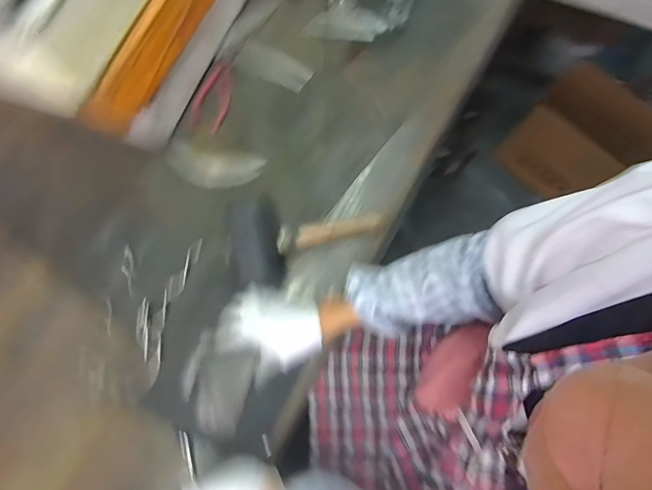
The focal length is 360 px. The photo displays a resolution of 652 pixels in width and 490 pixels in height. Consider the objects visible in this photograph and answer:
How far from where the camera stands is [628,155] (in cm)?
115.3

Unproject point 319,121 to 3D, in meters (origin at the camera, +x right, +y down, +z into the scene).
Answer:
(-0.010, -0.207, 0.607)

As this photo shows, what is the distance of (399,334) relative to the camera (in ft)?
1.75

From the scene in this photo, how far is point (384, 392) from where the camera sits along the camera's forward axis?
53.0cm

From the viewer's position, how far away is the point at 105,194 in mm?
556

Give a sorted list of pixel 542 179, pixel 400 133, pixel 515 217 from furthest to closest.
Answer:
pixel 542 179 → pixel 400 133 → pixel 515 217

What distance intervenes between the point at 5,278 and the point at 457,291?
0.65m

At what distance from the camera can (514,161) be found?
4.213ft

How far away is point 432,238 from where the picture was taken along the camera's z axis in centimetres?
141.9

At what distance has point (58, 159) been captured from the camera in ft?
1.73

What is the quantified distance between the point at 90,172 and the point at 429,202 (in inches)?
43.83

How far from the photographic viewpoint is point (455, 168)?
1271mm

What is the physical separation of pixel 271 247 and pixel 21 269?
0.38 m

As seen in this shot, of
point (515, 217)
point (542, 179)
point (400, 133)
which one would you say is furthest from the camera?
point (542, 179)

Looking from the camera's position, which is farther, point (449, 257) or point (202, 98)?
point (202, 98)

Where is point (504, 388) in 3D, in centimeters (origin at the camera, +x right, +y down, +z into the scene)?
(15.5, 12.5, 31.4)

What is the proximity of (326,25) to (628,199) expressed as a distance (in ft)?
1.92

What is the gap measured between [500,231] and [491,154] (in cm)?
106.6

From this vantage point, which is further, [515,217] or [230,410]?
[230,410]

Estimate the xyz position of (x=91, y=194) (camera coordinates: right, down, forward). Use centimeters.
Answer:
(-35.5, -7.7, 54.6)

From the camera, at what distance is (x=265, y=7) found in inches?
26.86

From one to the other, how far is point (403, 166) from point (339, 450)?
0.45 m

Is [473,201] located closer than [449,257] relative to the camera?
No
